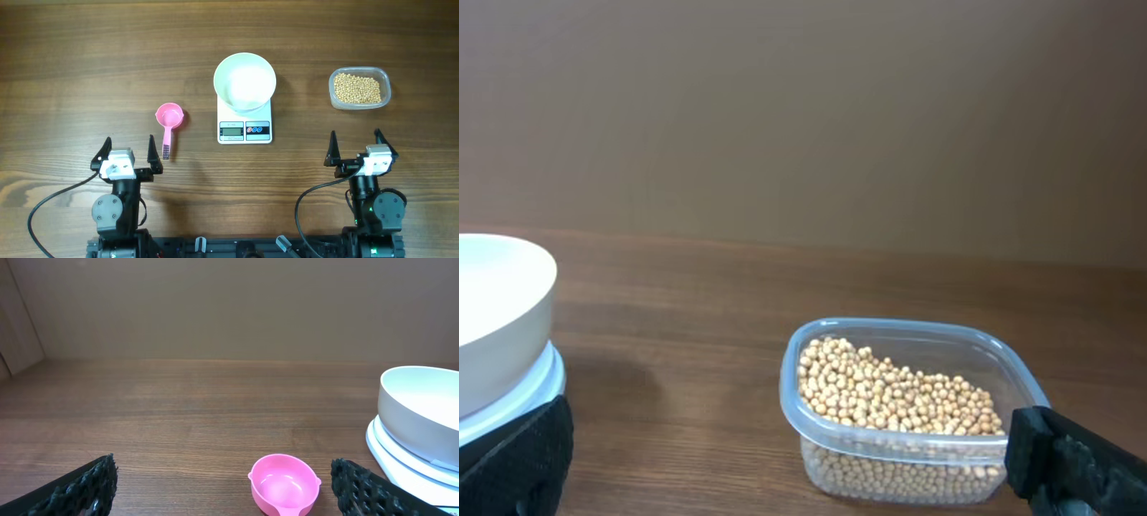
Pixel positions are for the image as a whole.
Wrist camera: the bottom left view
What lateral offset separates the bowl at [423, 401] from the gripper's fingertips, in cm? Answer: Estimate: 28.6 cm to the right.
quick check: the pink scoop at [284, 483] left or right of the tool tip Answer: Right for the pink scoop at [284, 483].
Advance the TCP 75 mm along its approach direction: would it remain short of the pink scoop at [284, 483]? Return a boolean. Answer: true
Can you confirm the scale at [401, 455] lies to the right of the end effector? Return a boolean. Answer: true
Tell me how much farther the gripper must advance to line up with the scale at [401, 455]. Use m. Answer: Roughly 0.145 m.
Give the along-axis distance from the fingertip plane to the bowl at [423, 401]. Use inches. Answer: Something like 8.9 in.
